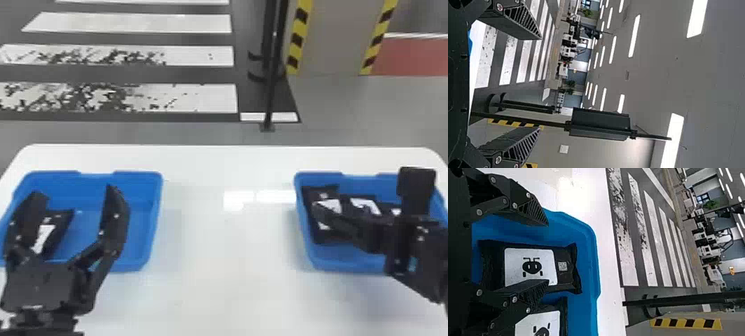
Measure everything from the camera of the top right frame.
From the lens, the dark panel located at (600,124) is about 1.74 m away.
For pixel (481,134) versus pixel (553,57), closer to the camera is pixel (481,134).
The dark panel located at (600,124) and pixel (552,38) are 5.49 m apart.
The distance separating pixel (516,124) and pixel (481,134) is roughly 0.44 m.
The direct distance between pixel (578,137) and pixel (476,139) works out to 1.35 m.
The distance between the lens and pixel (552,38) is 6.33 m.
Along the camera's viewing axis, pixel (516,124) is 2.18 m out.
